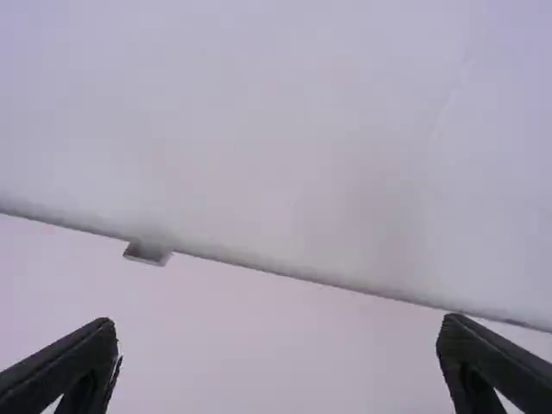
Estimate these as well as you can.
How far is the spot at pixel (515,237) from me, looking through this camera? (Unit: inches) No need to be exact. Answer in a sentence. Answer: Seen from the camera, the spot at pixel (515,237) lies at a depth of 17 in.
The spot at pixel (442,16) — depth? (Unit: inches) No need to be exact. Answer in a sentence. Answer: From where the picture was taken, the spot at pixel (442,16) is about 11 in away.
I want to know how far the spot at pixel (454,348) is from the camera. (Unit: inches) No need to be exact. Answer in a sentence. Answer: From where the picture was taken, the spot at pixel (454,348) is about 3 in away.
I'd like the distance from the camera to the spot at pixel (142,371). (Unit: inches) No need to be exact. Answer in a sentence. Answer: From the viewpoint of this photo, the spot at pixel (142,371) is 15 in away.
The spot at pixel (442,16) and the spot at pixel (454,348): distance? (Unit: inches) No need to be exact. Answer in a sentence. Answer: Measured in 3D, the distance from the spot at pixel (442,16) to the spot at pixel (454,348) is 12 in.
